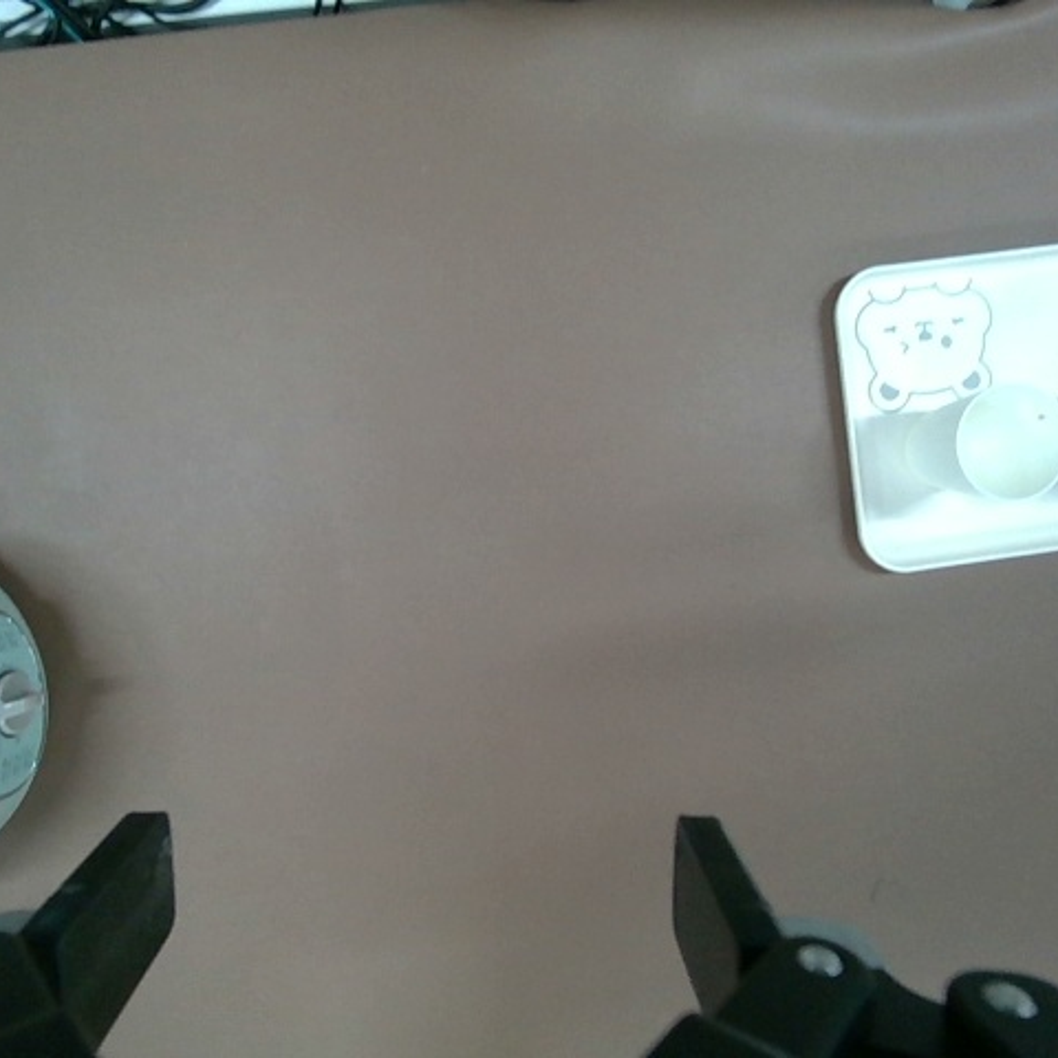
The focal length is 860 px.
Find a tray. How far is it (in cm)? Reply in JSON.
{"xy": [900, 519], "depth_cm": 62.5}
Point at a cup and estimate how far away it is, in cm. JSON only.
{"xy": [1019, 441], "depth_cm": 54.7}
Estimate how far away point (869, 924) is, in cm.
64.3
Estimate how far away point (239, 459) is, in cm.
61.0
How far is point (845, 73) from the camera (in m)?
0.613
